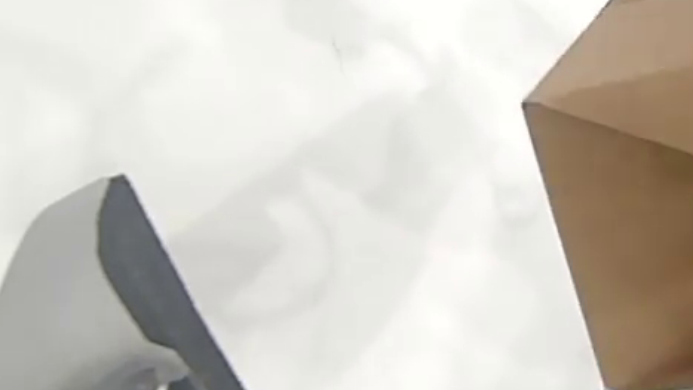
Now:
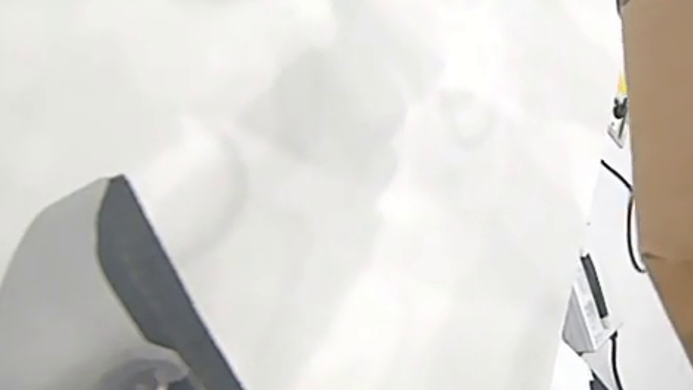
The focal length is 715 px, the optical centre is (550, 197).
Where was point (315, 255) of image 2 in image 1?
[387, 291]
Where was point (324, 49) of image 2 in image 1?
[400, 114]
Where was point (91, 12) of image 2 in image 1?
[223, 71]
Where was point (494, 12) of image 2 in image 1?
hidden
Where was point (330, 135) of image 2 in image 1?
[402, 188]
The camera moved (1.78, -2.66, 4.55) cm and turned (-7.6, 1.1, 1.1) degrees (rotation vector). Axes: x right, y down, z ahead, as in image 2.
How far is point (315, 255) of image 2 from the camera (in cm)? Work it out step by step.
In image 1: (387, 291)
Lens distortion: small
Without the rotation = (387, 291) rotated by (7.6, -1.1, -1.1) degrees = (375, 199)
Disparity in x = 375 − 315 = 60 px
Pixels from centre = 375 − 550 = -175 px
Depth = (focal length × move right − pixels from centre × move ahead) ÷ disparity = (715 × 1.78 − (-175) × 4.55) ÷ 60 = (1272.7 − (-796.25)) ÷ 60 = 2068.95 ÷ 60 = 34.5 cm
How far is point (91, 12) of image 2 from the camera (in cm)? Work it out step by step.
In image 1: (223, 71)
Lens distortion: too large to triangulate
Depth ≈ 26.7 cm
